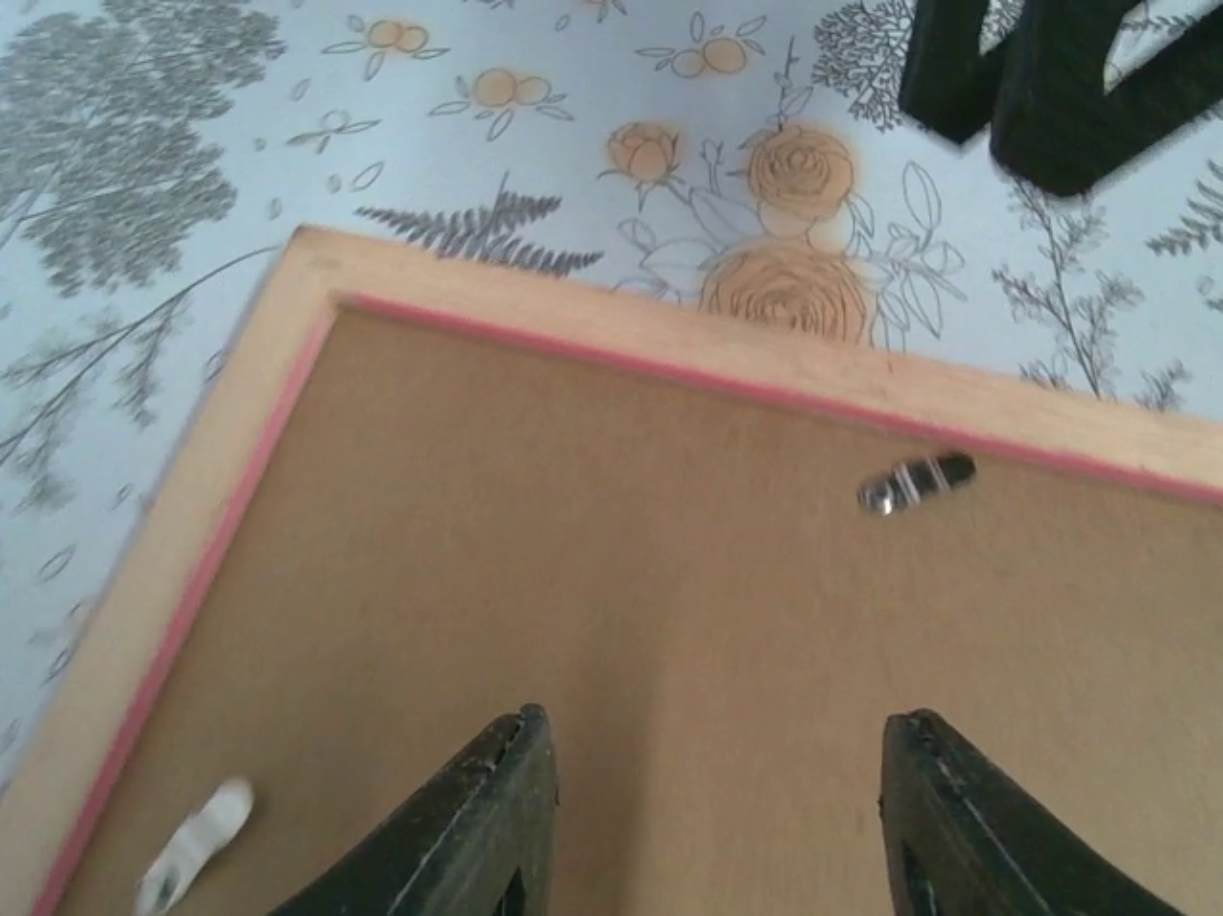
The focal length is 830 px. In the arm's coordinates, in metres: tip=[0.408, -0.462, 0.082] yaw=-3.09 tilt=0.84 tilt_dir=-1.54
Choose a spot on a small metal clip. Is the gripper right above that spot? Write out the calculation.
Small metal clip: at (921, 478)
Going straight down, the gripper lands at: (712, 774)
Gap right in the picture ≈ 0.041 m
Gap up in the picture ≈ 0.054 m
Picture right, in the arm's axes = (cos(yaw), sin(yaw)) = (cos(-3.09), sin(-3.09)) = (-0.999, -0.052)
Picture up, in the arm's axes = (-sin(yaw), cos(yaw)) = (0.052, -0.999)
Move = gap right × picture right + gap up × picture up = 0.041 × (-0.999, -0.052) + 0.054 × (0.052, -0.999) = (-0.038, -0.056) m
Goal = tip + move = (0.408, -0.462) + (-0.038, -0.056) = (0.370, -0.518) m
Length of the move = √((-0.038)² + (-0.056)²) = 0.068 m
Lined up (within 0.02 m)? 0.068 ≥ 0.02, so no
